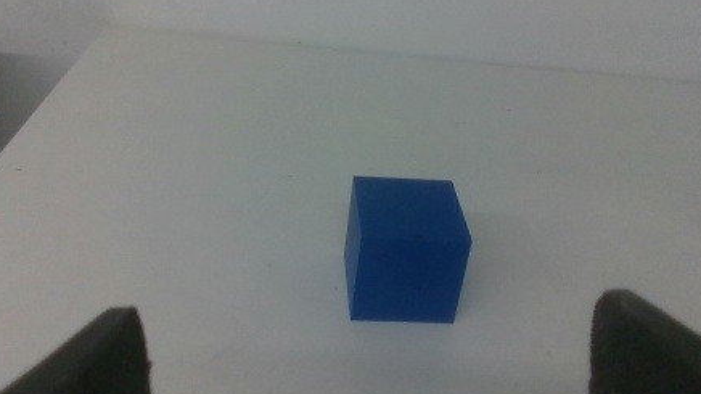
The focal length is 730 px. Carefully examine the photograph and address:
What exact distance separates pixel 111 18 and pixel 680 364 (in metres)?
0.61

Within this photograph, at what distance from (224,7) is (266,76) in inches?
3.39

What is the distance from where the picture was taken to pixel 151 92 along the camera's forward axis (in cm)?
53.6

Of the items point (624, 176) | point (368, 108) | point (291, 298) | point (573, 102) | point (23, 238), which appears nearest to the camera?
point (291, 298)

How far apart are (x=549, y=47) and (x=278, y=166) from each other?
0.957 feet

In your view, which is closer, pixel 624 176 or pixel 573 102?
pixel 624 176

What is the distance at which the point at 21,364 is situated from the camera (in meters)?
0.31

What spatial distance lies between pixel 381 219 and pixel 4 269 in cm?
18.9

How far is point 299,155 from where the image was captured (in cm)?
47.5

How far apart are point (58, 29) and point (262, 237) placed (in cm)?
35.5

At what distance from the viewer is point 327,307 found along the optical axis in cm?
35.5

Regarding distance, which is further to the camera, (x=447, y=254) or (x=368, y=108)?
(x=368, y=108)

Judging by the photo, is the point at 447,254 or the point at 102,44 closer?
the point at 447,254

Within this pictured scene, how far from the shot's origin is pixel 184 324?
338mm

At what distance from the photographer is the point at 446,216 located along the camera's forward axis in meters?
0.33

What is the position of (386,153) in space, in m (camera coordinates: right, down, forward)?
(0.024, -0.029, 0.486)

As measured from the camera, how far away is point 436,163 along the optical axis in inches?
18.92

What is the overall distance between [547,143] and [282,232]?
21.7 cm

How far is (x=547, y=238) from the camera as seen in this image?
0.42m

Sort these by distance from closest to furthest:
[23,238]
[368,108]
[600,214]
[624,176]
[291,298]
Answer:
[291,298]
[23,238]
[600,214]
[624,176]
[368,108]

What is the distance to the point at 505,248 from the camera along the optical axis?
0.41m

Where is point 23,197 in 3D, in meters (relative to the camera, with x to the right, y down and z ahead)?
(-0.184, 0.000, 0.414)

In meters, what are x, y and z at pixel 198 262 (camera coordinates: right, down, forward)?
(-0.078, 0.034, 0.376)
